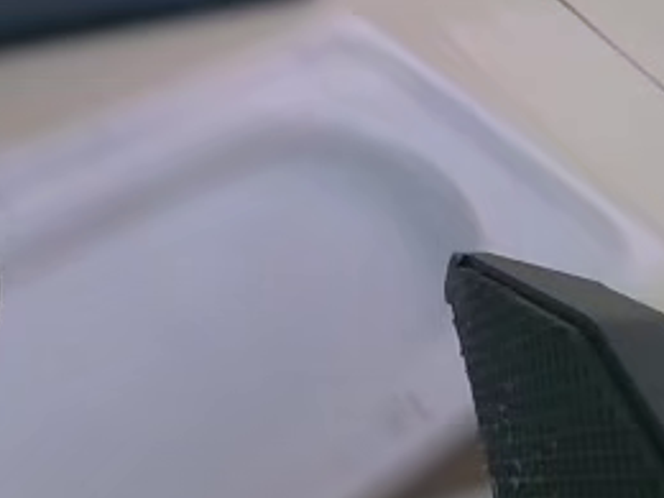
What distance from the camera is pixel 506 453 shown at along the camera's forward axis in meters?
0.093

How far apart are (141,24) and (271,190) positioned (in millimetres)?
83

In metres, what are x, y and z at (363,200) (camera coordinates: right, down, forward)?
(0.006, -0.010, 0.201)

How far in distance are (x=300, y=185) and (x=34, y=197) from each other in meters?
0.052

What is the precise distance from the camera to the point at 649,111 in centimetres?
27.8

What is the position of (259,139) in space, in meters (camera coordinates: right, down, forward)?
(-0.015, -0.022, 0.207)

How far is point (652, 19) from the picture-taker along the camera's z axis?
0.312m

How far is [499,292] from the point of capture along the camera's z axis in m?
0.096

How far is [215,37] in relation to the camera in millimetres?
258

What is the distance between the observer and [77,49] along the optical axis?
0.242 meters

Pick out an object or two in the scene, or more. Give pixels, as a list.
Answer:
- insert (177, 297)

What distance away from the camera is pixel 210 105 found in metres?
0.216

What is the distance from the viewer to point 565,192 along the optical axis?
23.1 cm

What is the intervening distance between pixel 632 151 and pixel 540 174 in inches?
1.66
